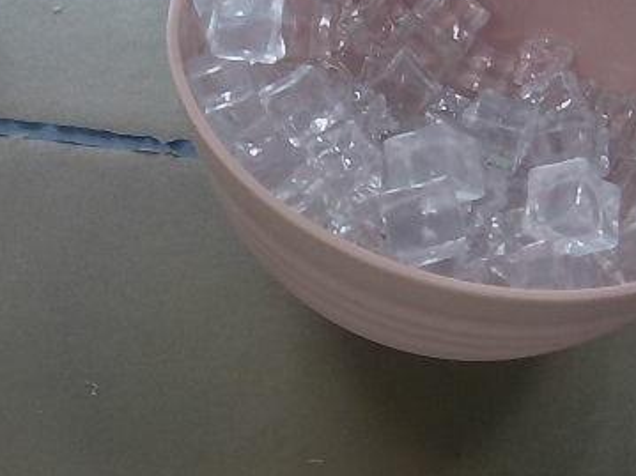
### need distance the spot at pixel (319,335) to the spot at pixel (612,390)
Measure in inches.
approximately 4.4 in

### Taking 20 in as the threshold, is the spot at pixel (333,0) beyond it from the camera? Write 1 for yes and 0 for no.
0

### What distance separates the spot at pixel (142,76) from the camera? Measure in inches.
approximately 15.1 in

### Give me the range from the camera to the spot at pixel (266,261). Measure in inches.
approximately 10.1 in

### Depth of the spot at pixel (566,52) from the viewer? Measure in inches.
approximately 13.6 in

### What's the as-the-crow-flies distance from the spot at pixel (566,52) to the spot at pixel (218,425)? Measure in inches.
approximately 8.1 in

